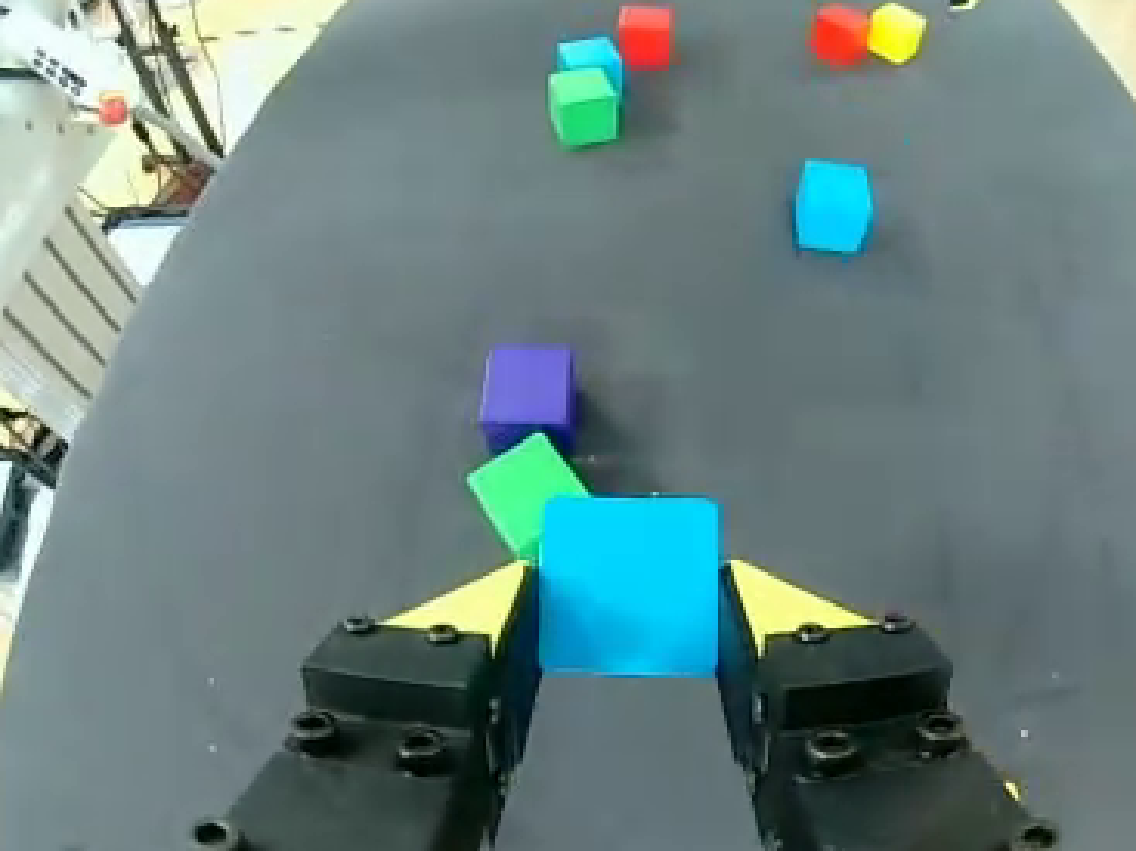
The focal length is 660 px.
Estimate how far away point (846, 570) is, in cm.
21.5
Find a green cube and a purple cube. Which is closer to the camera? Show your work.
Green cube: pixel (518, 481), depth: about 19.9 cm
Purple cube: pixel (530, 379), depth: about 21.9 cm
Depths: 19.9 < 21.9
Closer: green cube
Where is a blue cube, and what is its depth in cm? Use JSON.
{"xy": [626, 574], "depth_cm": 9.6}
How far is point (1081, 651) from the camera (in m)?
0.192
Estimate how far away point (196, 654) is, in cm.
17.6
